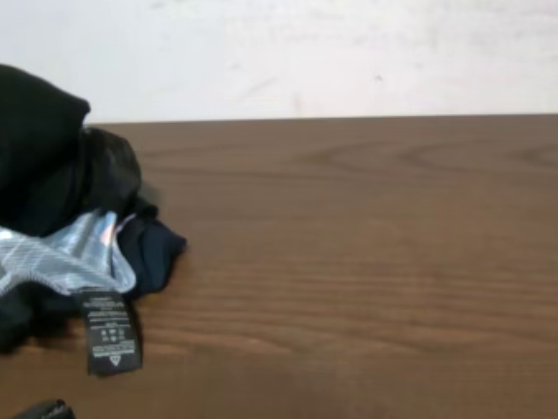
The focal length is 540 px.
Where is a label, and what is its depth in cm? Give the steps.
Position in the image: (110, 333)
Edge pixels: (106, 291), (117, 373)
Size in pixels = sqrt((117 - 106)^2 + (373 - 291)^2) = 83 px
Real size ≈ 4.9 cm
Distance from the camera = focal length * real size / size in pixels = 540 * 4.9 / 83 = 31.9 cm
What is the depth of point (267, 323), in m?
0.337
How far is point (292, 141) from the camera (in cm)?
55.4
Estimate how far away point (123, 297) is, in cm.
34.4
